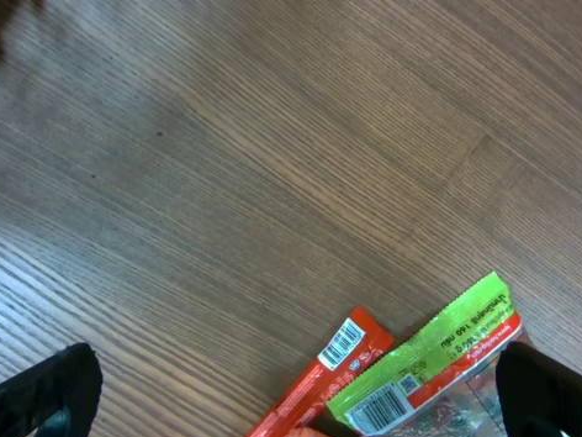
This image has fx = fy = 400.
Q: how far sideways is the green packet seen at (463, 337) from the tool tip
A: right by 4.2 inches
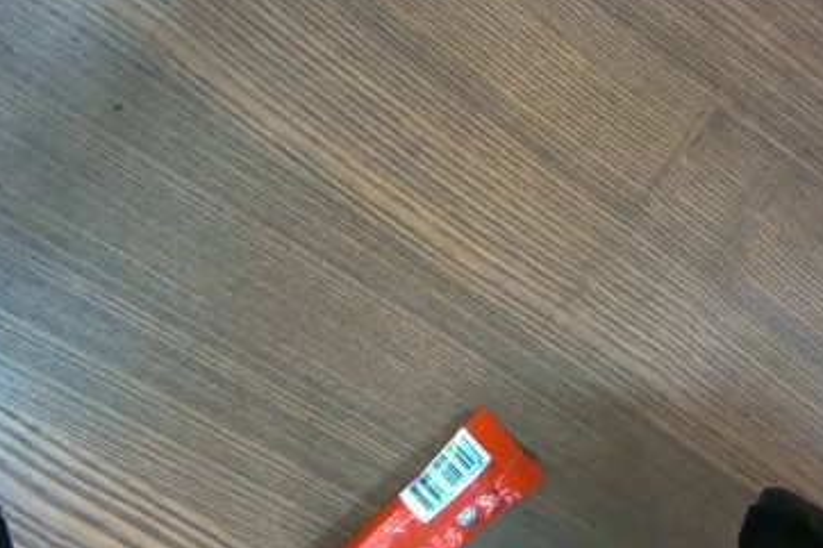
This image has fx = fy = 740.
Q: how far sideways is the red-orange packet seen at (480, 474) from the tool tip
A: right by 1.4 inches
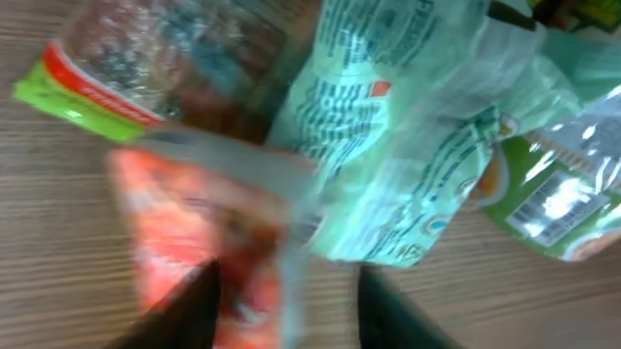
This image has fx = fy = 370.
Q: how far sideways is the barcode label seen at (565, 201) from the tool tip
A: right by 4.4 inches
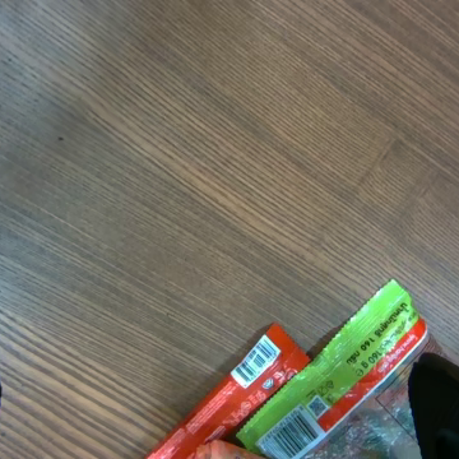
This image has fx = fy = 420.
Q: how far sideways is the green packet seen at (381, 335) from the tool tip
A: right by 4.4 inches
